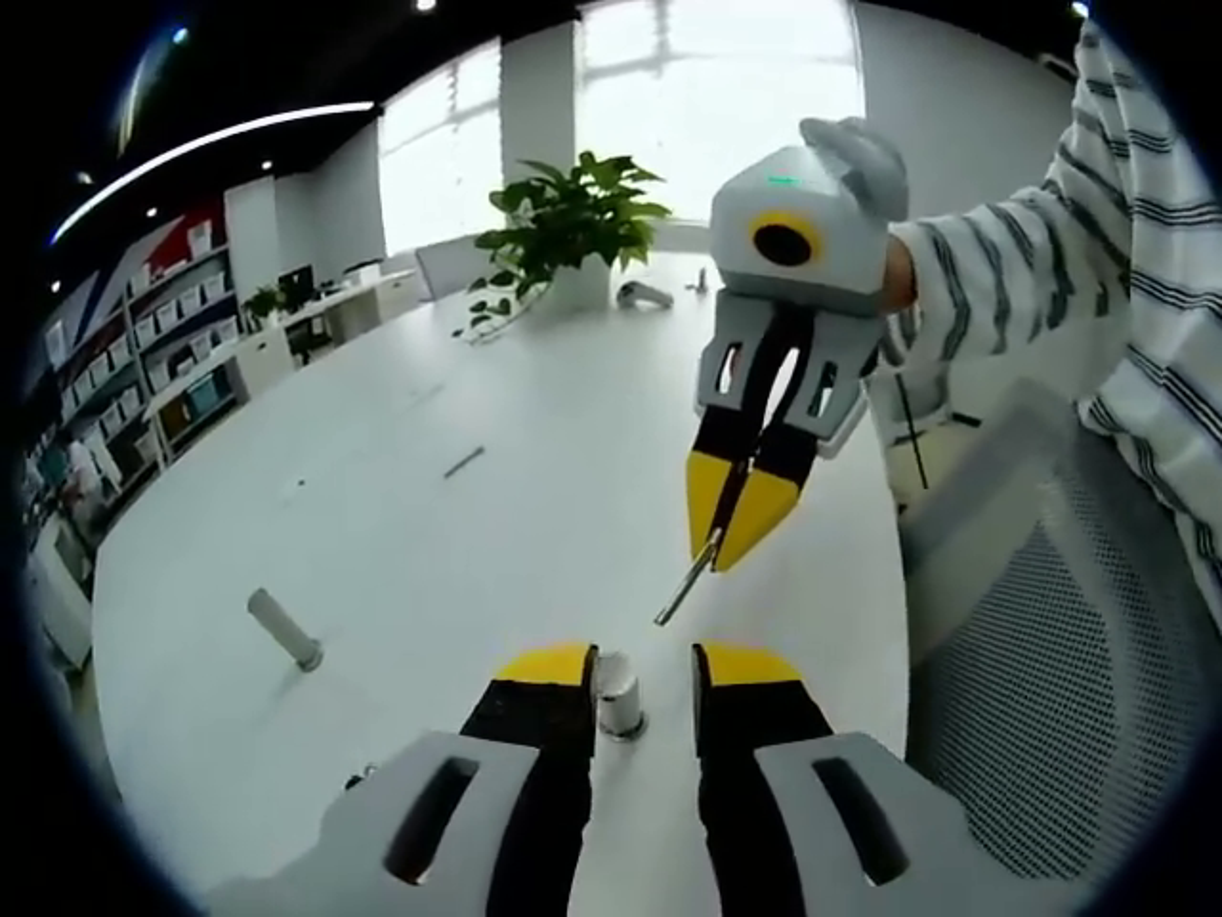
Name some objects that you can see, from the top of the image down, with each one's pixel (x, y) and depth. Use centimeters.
1. green potted plant: [564, 234], 69.6 cm
2. white cylinder: [621, 715], 15.0 cm

